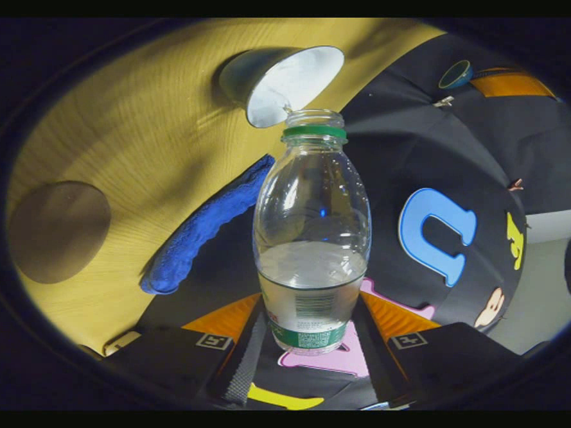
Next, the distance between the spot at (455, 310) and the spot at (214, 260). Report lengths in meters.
About 0.719m.
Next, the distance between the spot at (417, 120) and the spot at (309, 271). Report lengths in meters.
About 0.653m.
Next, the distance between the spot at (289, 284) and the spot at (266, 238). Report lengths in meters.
About 0.030m.
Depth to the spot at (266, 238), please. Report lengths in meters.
About 0.099m.
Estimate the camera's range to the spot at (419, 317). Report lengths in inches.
About 3.0in.
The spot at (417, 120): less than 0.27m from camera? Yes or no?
No.
